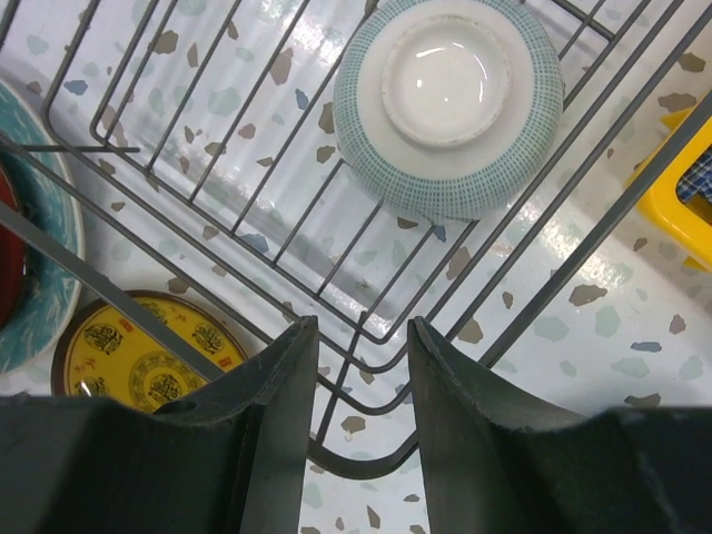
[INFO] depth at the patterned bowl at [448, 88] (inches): 6.5
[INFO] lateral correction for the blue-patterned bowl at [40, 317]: left
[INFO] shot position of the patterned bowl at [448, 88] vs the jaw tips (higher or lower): higher
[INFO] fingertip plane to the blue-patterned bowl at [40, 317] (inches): 3.1
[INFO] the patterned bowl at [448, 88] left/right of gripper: right
